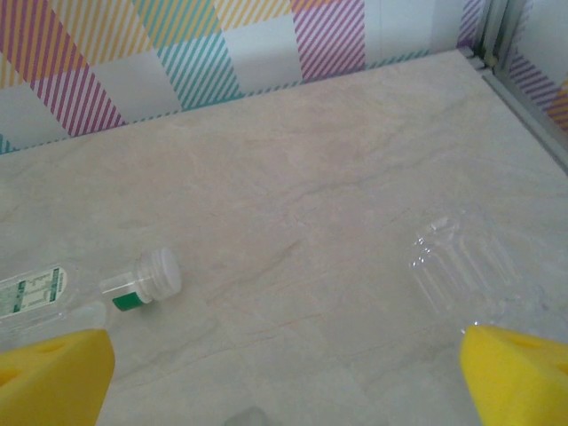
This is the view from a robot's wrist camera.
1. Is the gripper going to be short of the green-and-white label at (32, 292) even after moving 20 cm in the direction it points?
no
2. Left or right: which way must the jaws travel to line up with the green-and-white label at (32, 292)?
left
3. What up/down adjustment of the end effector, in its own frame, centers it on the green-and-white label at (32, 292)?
down: 9.1 cm
